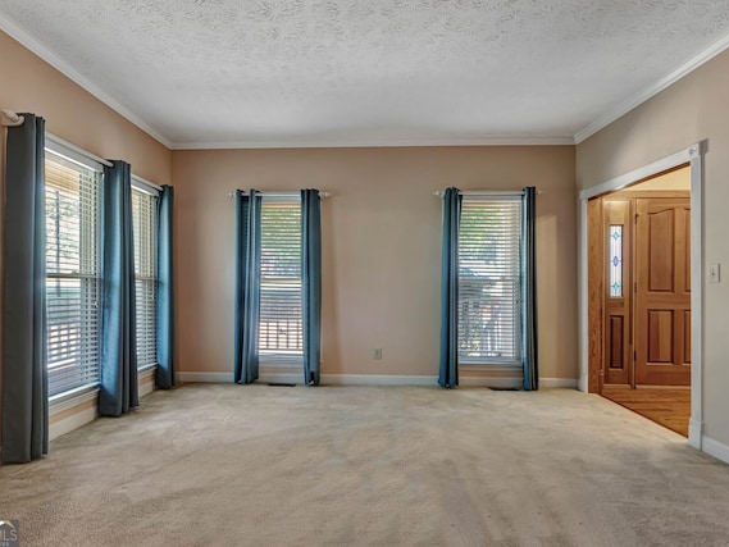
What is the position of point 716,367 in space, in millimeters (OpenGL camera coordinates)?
(2342, -624, -3021)

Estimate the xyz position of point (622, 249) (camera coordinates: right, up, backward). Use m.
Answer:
(2.96, 0.28, -5.19)

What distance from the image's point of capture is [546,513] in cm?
224

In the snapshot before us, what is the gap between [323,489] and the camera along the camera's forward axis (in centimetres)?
243

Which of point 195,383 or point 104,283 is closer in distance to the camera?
point 104,283

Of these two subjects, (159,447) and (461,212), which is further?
(461,212)

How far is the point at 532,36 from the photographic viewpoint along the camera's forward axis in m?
2.88

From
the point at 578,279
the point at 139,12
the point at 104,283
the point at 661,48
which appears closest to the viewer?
the point at 139,12

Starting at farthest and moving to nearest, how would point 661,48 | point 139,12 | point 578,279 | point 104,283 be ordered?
1. point 578,279
2. point 104,283
3. point 661,48
4. point 139,12

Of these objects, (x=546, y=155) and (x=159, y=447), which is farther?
(x=546, y=155)

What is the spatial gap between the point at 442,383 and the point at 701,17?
3652 mm

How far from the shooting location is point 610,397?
15.2 ft

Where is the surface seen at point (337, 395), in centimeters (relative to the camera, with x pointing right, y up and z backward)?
(-28, -125, -448)

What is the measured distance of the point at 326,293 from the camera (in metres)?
5.01

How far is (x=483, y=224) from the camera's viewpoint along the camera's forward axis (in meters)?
4.98

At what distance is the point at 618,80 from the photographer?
3.53 m

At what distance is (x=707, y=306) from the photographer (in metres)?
3.10

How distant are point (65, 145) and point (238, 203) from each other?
1.96 meters

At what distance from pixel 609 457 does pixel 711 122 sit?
2.37m

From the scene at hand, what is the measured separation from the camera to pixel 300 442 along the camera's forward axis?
3145 mm

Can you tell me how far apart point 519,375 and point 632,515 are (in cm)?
273

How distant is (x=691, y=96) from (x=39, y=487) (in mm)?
4921

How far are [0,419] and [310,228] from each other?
311 cm
